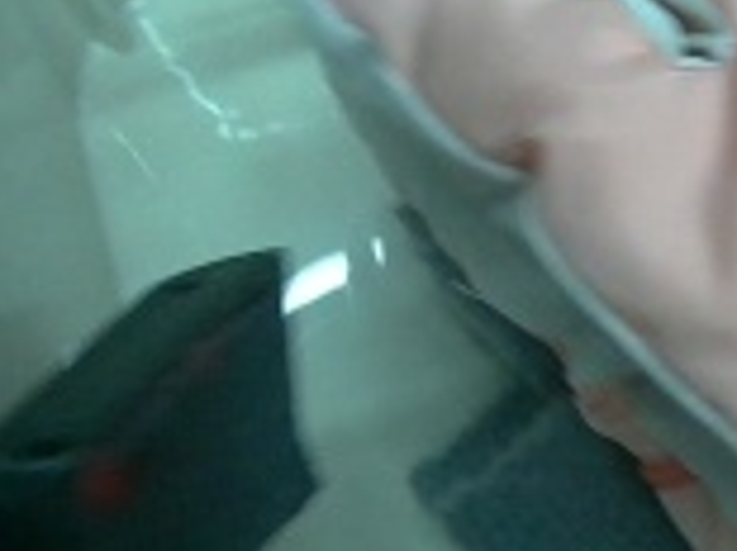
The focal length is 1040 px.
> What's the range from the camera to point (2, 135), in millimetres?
164 millimetres.
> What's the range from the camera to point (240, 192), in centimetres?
19.7 centimetres.
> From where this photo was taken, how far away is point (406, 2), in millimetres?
108 millimetres.
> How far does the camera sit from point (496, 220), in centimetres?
9.9 centimetres.
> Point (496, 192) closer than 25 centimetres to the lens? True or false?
True.
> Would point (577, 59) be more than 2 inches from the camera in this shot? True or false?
True.
